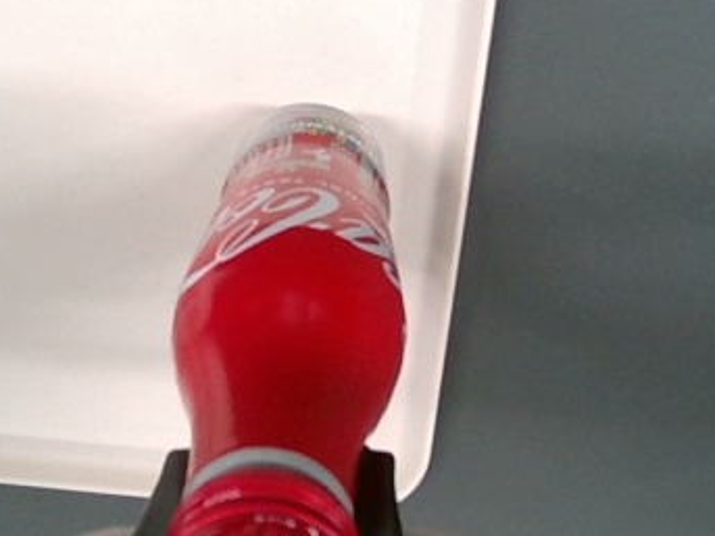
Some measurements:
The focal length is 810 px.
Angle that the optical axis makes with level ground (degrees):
67
